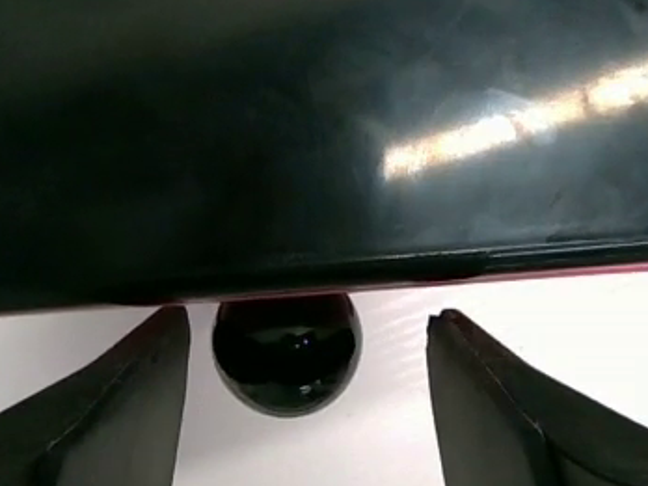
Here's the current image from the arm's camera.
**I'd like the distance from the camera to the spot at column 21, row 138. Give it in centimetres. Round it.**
11 centimeters.

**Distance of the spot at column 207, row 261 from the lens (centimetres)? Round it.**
12 centimeters.

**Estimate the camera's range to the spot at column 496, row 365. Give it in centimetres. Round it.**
11 centimeters.

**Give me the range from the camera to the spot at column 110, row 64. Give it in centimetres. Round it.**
11 centimeters.

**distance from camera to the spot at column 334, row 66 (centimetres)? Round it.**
11 centimeters.

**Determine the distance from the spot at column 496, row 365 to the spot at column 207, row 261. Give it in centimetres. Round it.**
5 centimeters.

